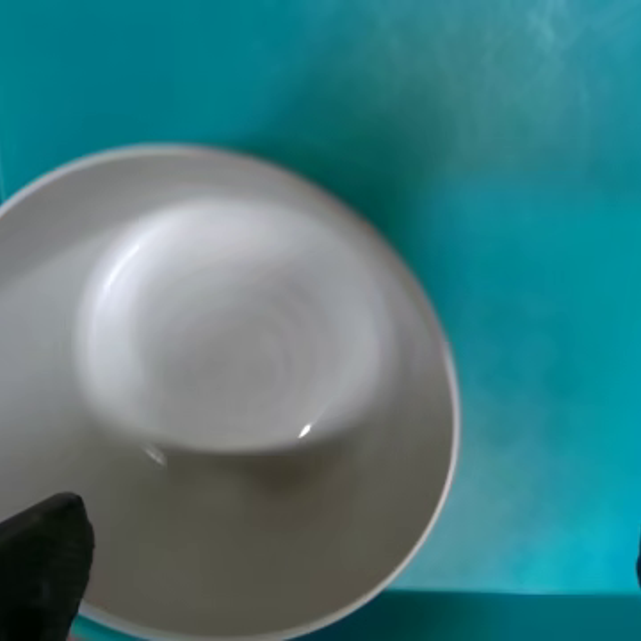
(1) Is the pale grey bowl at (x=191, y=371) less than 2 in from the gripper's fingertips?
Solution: No.
